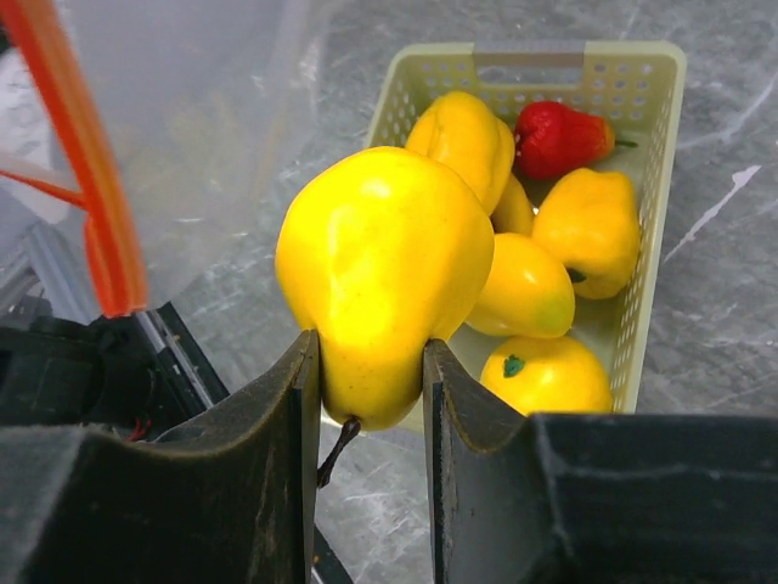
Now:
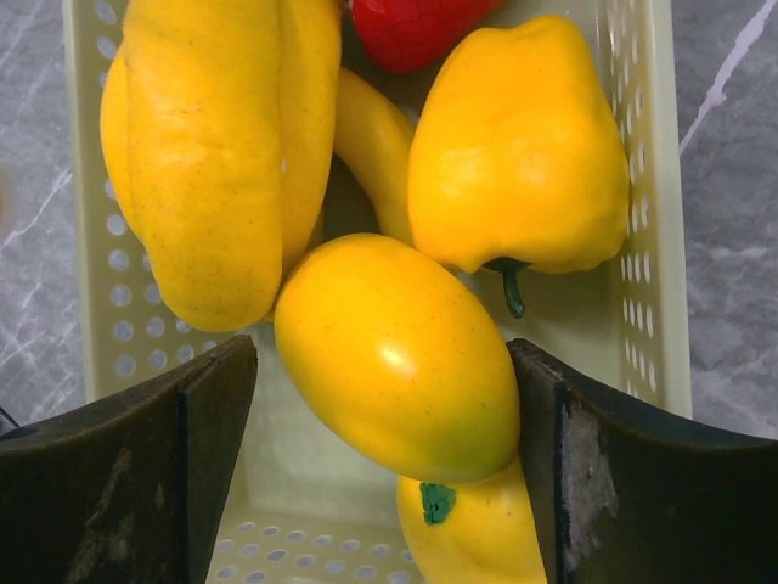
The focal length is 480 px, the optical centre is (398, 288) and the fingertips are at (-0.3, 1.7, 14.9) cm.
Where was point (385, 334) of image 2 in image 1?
[526, 267]
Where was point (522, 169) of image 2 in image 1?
[592, 229]
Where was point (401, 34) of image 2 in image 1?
[544, 160]
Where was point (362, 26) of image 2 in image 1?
[527, 151]
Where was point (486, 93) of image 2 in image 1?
[582, 194]
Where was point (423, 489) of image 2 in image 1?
[506, 362]
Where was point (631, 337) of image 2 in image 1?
[622, 335]
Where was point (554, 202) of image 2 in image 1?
[604, 245]
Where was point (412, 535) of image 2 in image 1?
[491, 386]
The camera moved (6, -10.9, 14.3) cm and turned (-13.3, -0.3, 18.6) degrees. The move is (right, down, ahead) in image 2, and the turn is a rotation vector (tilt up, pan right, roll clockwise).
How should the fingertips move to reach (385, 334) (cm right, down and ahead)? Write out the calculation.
In image 1: (526, 267)
Lens distortion: small
Without the rotation = (526, 267) rotated by (13.3, 0.3, -18.6) degrees = (502, 111)
Shift in y = 111 - 334 = -223 px
Pixels from centre = 111 - 288 = -177 px
Depth = (focal length × move down - pixels from centre × move ahead) / shift = (480 × (-10.9) - (-177) × 14.3) / (-223) = (-5232 - (-2531.1)) / (-223) = -2700.9 / (-223) = 12.1 cm
Right of the camera = (x - centre x) × depth / focal length = (385 - 398) × 12.1 / 480 = -0.3 cm
Down from the camera = (y - centre y) × depth / focal length = (334 - 288) × 12.1 / 480 = 1.2 cm
Offset = (right, down, depth) - fingertips = (-0.3, 1.2, 12.1) - (-0.3, 1.7, 14.9) = (0.0, -0.5, -2.8) cm
Between the fingers? no
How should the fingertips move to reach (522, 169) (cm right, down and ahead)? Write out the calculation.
In image 1: (592, 229)
Lens distortion: small
Without the rotation = (592, 229) rotated by (13.3, 0.3, -18.6) degrees = (559, 46)
Shift in y = 46 - 169 = -123 px
Pixels from centre = 46 - 288 = -242 px
Depth = (focal length × move down - pixels from centre × move ahead) / shift = (480 × (-10.9) - (-242) × 14.3) / (-123) = (-5232 - (-3460.6)) / (-123) = -1771.4 / (-123) = 14.4 cm
Right of the camera = (x - centre x) × depth / focal length = (522 - 398) × 14.4 / 480 = 3.7 cm
Down from the camera = (y - centre y) × depth / focal length = (169 - 288) × 14.4 / 480 = -3.6 cm
Offset = (right, down, depth) - fingertips = (3.7, -3.6, 14.4) - (-0.3, 1.7, 14.9) = (4.0, -5.3, -0.5) cm
Between the fingers? no
